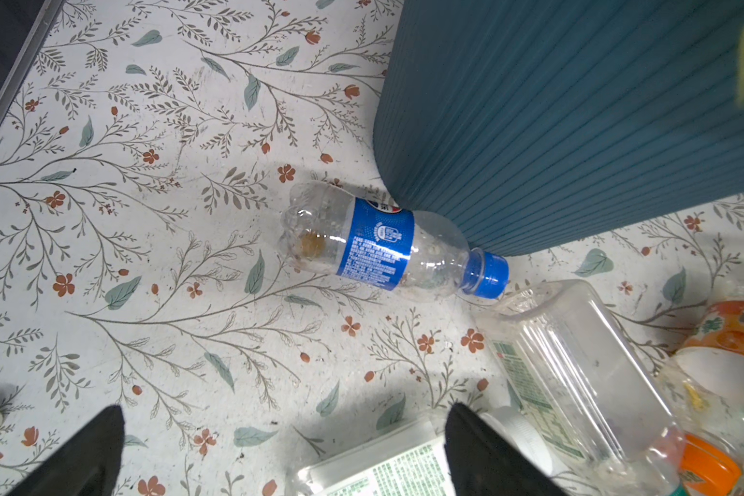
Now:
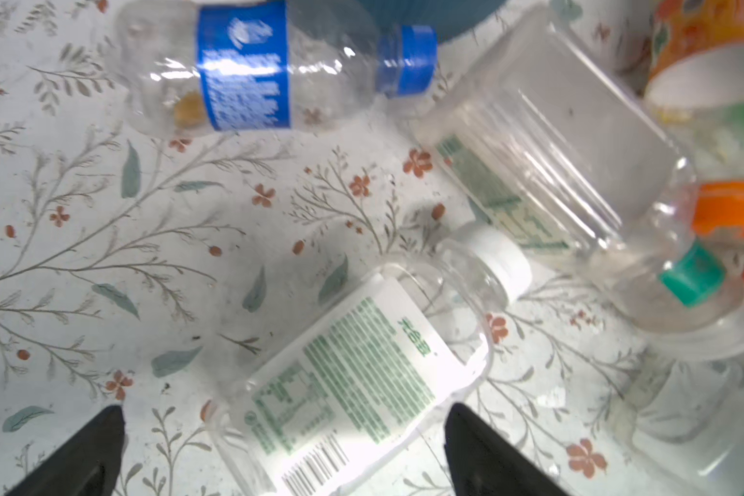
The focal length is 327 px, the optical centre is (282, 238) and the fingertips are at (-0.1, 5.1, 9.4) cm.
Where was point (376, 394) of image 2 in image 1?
out of view
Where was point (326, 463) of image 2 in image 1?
out of view
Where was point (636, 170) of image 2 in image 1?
[639, 419]
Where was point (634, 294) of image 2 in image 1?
out of view
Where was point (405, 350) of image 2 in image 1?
out of view
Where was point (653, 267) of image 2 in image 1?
[646, 494]
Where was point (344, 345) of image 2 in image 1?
[404, 477]
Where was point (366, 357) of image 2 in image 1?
[419, 493]
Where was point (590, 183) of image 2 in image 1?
[604, 417]
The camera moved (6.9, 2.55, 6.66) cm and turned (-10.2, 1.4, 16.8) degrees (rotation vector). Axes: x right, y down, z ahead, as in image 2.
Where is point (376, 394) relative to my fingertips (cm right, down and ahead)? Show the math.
In image 1: out of view, so can't triangulate
Depth by eye ≈ 14.2 cm
Right of the camera ≈ 4.1 cm
Down from the camera ≈ 6.3 cm
From the fingertips = (right, down, depth) − fingertips = (4.1, 6.3, 14.2) − (-0.1, 5.1, 9.4) = (4.2, 1.2, 4.8) cm
Would the fingertips close on that exact spot? no
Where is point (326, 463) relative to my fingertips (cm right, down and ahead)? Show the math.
In image 1: out of view, so can't triangulate
Depth by eye ≈ 14.0 cm
Right of the camera ≈ 1.9 cm
Down from the camera ≈ 9.0 cm
From the fingertips = (right, down, depth) − fingertips = (1.9, 9.0, 14.0) − (-0.1, 5.1, 9.4) = (2.0, 3.9, 4.6) cm
Would the fingertips close on that exact spot? no
